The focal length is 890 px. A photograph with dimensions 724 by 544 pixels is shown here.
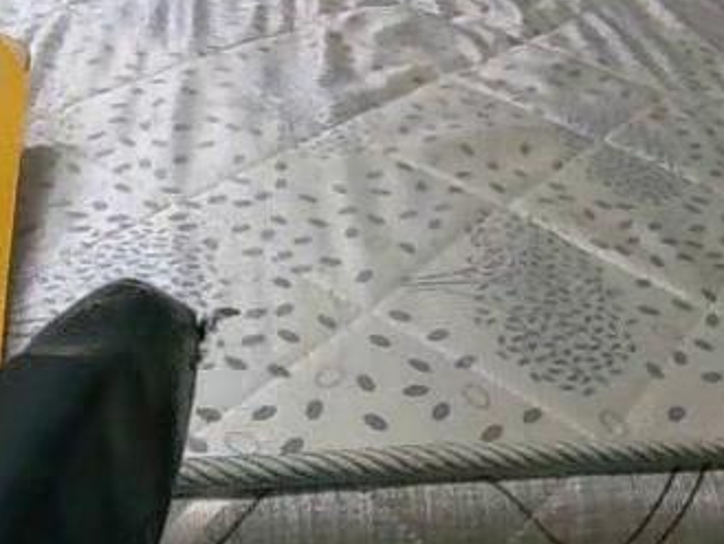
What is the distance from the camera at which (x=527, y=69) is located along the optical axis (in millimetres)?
533

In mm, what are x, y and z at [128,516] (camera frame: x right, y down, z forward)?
(-19, 20, 75)

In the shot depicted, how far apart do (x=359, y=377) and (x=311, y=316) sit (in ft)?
0.114

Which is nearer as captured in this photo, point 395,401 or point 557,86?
point 395,401

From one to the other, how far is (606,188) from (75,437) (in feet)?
1.276

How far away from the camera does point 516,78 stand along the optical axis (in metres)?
0.519

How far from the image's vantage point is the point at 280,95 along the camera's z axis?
1.523 feet

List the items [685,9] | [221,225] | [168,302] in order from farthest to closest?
[685,9], [221,225], [168,302]

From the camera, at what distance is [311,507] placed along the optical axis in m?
0.267

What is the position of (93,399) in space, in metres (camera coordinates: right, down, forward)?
(-0.021, 0.010, 0.073)

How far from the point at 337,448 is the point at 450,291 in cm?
9.3

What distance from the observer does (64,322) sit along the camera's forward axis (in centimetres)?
8.4

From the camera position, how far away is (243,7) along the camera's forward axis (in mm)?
553

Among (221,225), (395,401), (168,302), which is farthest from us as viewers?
(221,225)

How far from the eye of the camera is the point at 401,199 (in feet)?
1.306

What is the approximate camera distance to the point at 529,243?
38.2cm

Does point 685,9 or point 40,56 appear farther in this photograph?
point 685,9

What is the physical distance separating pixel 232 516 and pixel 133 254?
0.124 m

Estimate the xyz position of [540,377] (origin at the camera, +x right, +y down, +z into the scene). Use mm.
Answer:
(64, 38, 314)

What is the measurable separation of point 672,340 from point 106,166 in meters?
0.246

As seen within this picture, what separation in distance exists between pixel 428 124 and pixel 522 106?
6.6cm

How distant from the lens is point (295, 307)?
33.1cm

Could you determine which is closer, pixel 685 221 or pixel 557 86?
pixel 685 221
